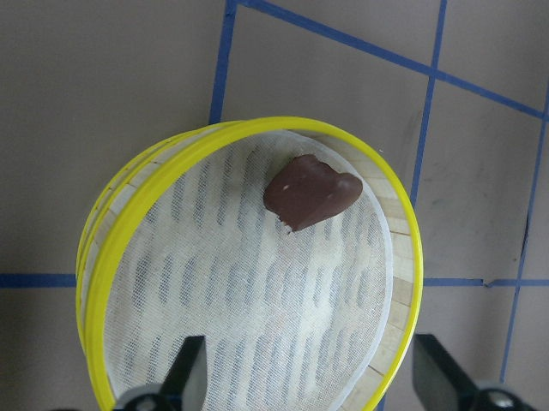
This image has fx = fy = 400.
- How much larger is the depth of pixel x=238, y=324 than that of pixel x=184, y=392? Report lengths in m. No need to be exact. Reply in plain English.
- Around 0.15 m deeper.
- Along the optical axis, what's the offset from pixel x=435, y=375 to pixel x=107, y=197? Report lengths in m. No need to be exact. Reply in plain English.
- By about 0.14 m.
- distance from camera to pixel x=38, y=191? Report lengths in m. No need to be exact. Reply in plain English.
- Estimated at 0.27 m.
